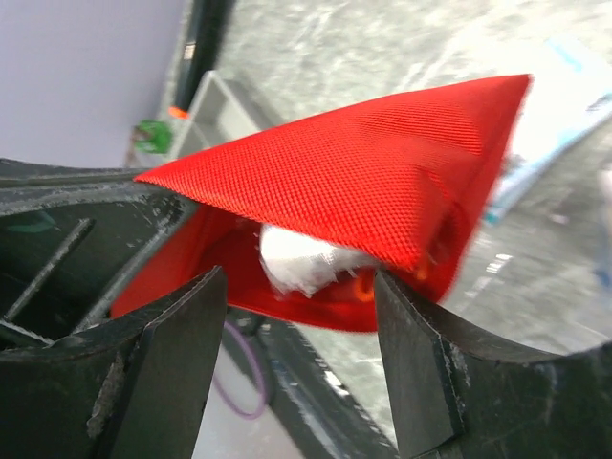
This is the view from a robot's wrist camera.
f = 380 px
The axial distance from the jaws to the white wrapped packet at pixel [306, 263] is 6 millimetres.
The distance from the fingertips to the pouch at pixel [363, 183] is 64 millimetres.
